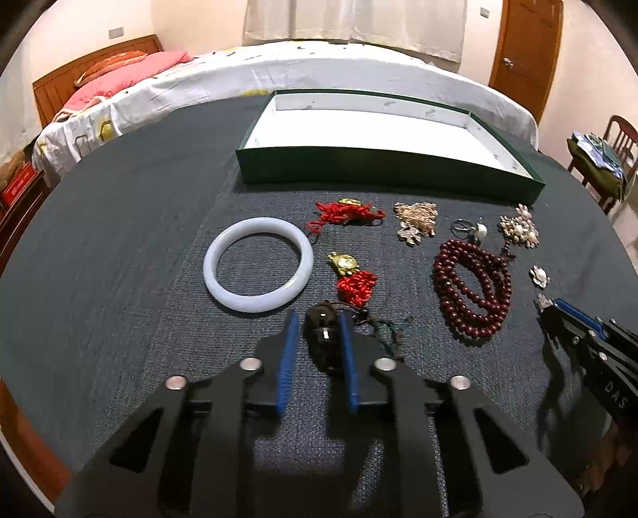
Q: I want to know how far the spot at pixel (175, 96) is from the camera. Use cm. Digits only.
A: 47.4
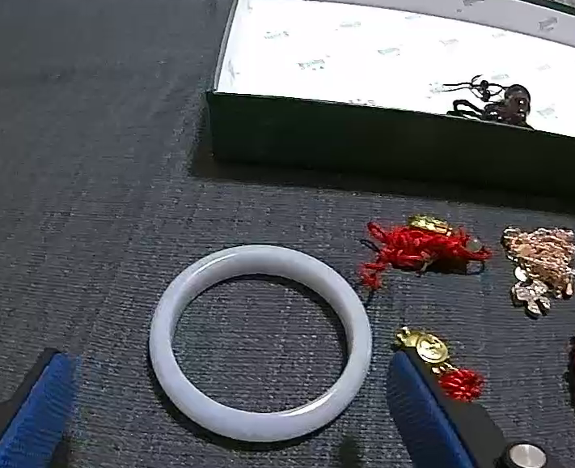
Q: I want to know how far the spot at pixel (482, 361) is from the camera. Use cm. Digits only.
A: 15.7
